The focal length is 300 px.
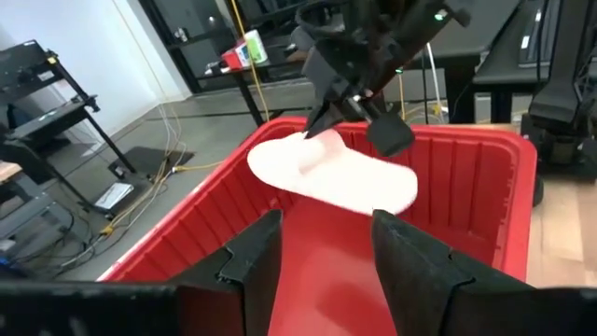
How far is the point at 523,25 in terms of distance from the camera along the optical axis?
90.5 cm

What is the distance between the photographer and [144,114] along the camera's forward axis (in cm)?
513.6

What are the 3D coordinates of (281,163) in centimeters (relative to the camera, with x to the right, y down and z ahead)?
(-2.8, -1.0, 42.9)

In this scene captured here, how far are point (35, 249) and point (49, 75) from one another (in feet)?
5.22

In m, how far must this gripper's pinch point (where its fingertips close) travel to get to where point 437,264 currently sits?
0.05

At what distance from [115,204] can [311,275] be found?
294.3 cm

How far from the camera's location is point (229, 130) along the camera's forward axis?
3654 mm

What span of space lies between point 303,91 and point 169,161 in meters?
1.81

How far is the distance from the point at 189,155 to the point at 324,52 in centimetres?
343.1

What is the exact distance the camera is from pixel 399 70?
12.54 inches

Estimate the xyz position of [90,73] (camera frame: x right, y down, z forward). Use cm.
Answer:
(-302.7, -140.7, 429.9)

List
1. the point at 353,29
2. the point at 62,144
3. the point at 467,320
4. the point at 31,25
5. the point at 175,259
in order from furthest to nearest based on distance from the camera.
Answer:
the point at 62,144
the point at 31,25
the point at 175,259
the point at 353,29
the point at 467,320

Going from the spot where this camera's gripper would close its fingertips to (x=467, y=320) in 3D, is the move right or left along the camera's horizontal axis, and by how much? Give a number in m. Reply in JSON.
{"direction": "right", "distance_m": 0.020}

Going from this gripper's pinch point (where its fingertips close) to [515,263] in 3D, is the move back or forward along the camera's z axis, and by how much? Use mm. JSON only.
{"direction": "forward", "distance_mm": 155}

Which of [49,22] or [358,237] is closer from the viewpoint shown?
[358,237]

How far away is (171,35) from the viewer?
216.90 inches

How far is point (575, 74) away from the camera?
466mm

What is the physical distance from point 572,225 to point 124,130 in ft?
18.53

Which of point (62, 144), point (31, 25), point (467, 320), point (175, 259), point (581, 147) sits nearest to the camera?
point (467, 320)

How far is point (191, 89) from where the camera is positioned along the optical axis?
5.65 meters

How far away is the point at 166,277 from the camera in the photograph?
0.45 meters

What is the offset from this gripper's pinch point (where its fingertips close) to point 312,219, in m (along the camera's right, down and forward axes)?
(0.014, 0.087, 0.551)

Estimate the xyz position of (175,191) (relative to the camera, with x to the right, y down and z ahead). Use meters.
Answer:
(-1.221, 0.202, 2.932)

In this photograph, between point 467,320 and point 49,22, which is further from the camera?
point 49,22

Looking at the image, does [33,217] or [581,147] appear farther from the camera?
[33,217]

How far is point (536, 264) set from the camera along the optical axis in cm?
45.3

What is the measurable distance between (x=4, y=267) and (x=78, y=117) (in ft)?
4.39
